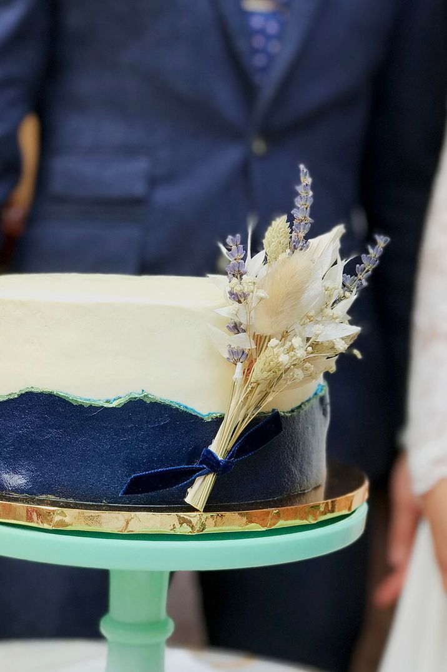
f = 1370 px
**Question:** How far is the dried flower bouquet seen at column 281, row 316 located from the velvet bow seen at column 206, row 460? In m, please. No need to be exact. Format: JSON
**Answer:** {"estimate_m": 0.08}

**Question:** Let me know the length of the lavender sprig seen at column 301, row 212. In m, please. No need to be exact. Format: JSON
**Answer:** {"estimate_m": 0.04}

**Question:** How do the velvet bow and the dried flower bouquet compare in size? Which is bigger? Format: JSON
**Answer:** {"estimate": "dried flower bouquet"}

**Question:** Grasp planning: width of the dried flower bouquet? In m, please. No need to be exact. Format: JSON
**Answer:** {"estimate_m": 0.08}

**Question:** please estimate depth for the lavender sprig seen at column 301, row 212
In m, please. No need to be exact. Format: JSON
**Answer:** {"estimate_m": 0.66}

